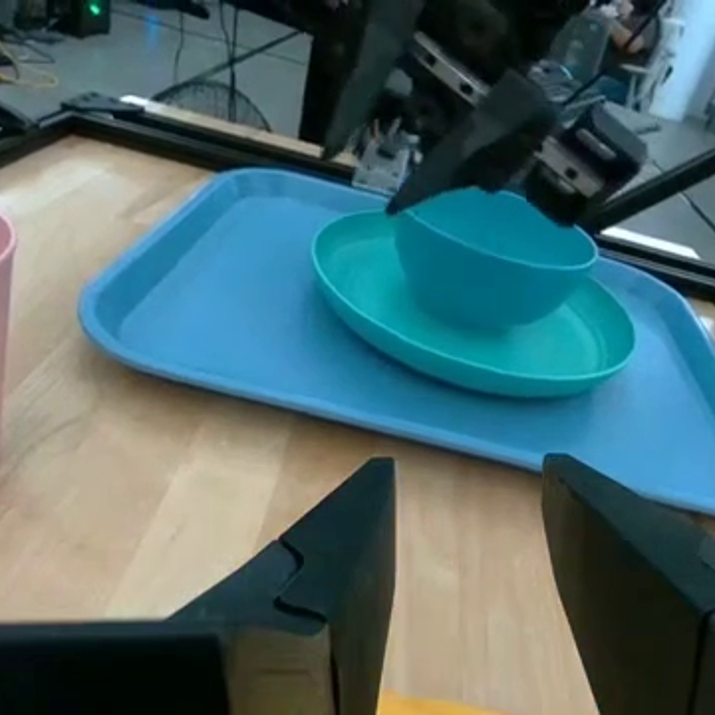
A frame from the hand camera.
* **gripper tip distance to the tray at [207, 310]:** 0.358 metres
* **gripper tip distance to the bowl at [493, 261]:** 0.319 metres
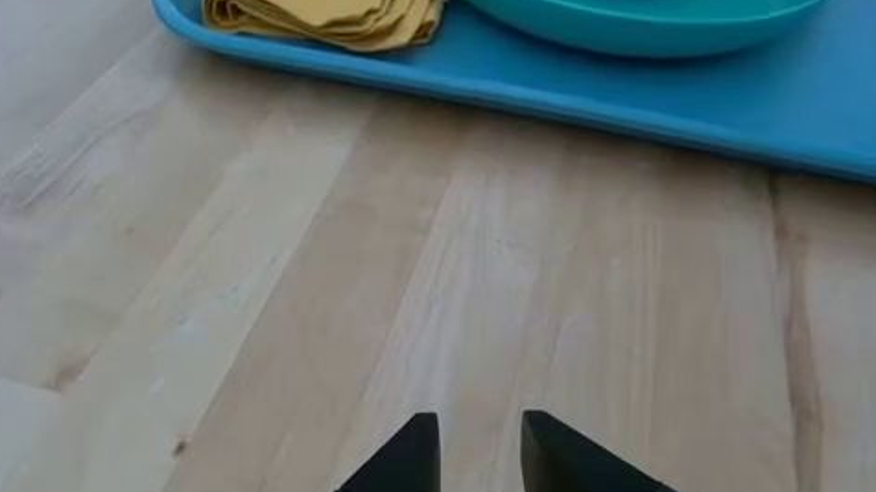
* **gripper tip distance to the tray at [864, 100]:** 0.328 metres
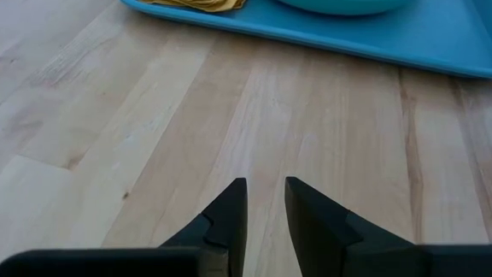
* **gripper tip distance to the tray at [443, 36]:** 0.326 metres
